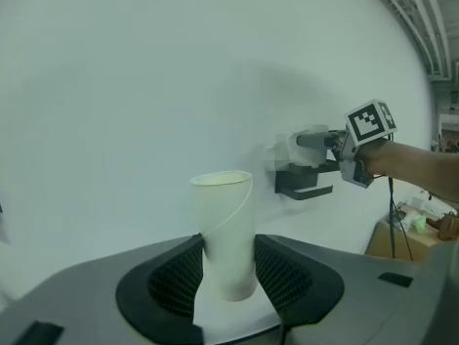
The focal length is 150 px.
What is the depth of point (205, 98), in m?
0.320
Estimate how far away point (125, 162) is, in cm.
30.1
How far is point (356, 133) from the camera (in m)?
0.212
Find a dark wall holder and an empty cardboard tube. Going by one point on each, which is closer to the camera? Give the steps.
Dark wall holder: at (303, 181), depth ≈ 42.3 cm
Empty cardboard tube: at (225, 233), depth ≈ 9.1 cm
Comparison: 9.1 < 42.3
Closer: empty cardboard tube
